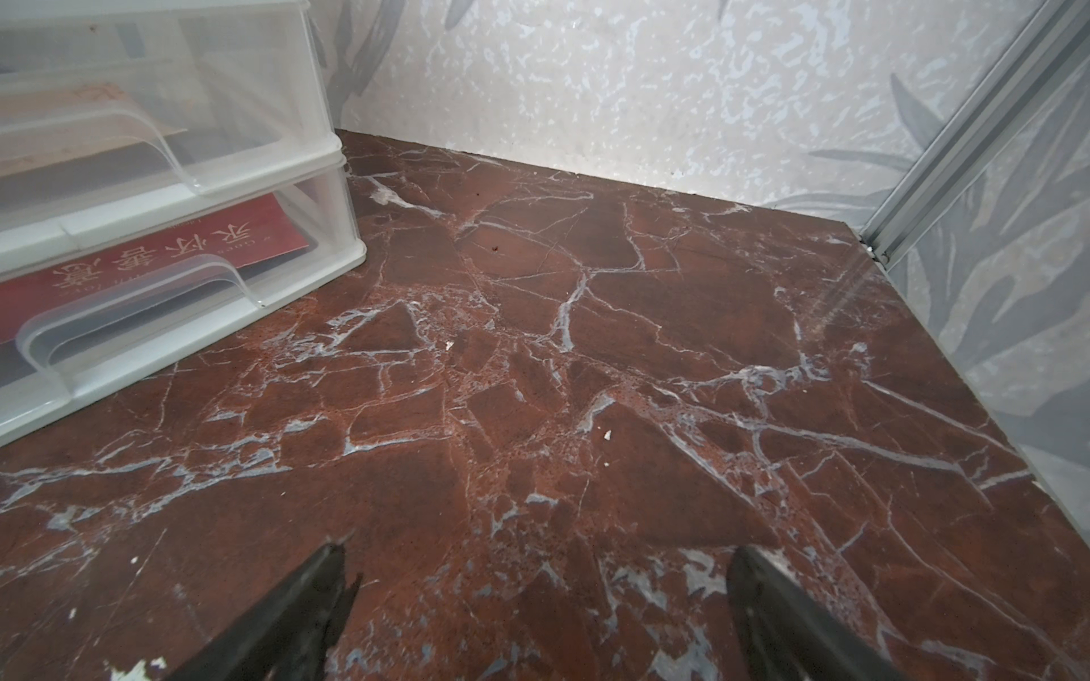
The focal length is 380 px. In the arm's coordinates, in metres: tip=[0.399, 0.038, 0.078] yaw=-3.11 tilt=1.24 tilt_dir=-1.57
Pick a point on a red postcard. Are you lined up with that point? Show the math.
Red postcard: pixel (174, 253)
Spot straight below the gripper: (515, 624)
Offset right in the image ~ -0.176 m
Offset up in the image ~ 0.129 m
Image right, in the arm's axes = (cos(yaw), sin(yaw)) = (cos(-3.11), sin(-3.11)) = (-1.000, -0.032)
Image up, in the arm's axes = (-sin(yaw), cos(yaw)) = (0.032, -1.000)
Move = offset right * image right + offset up * image up = -0.176 * (-1.000, -0.032) + 0.129 * (0.032, -1.000) = (0.180, -0.123) m
Goal = tip + move = (0.399, 0.038) + (0.180, -0.123) = (0.579, -0.085) m
Length of the move = sqrt(0.180**2 + (-0.123)**2) = 0.218 m
Lined up (within 0.02 m)? 0.218 >= 0.02, so no
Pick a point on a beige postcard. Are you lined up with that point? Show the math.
Beige postcard: pixel (89, 117)
Spot straight below the gripper: (515, 624)
Offset right in the image ~ -0.174 m
Offset up in the image ~ 0.126 m
Image right, in the arm's axes = (cos(yaw), sin(yaw)) = (cos(-3.11), sin(-3.11)) = (-1.000, -0.032)
Image up, in the arm's axes = (-sin(yaw), cos(yaw)) = (0.032, -1.000)
Move = offset right * image right + offset up * image up = -0.174 * (-1.000, -0.032) + 0.126 * (0.032, -1.000) = (0.178, -0.120) m
Goal = tip + move = (0.399, 0.038) + (0.178, -0.120) = (0.577, -0.082) m
Length of the move = sqrt(0.178**2 + (-0.120)**2) = 0.215 m
Lined up (within 0.02 m)? 0.215 >= 0.02, so no
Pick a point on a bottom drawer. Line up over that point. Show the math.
Bottom drawer: pixel (330, 236)
Spot straight below the gripper: (515, 624)
Offset right in the image ~ -0.129 m
Offset up in the image ~ 0.187 m
Image right, in the arm's axes = (cos(yaw), sin(yaw)) = (cos(-3.11), sin(-3.11)) = (-1.000, -0.032)
Image up, in the arm's axes = (-sin(yaw), cos(yaw)) = (0.032, -1.000)
Move = offset right * image right + offset up * image up = -0.129 * (-1.000, -0.032) + 0.187 * (0.032, -1.000) = (0.135, -0.183) m
Goal = tip + move = (0.399, 0.038) + (0.135, -0.183) = (0.534, -0.145) m
Length of the move = sqrt(0.135**2 + (-0.183)**2) = 0.227 m
Lined up already (within 0.02 m)? 0.227 >= 0.02, so no
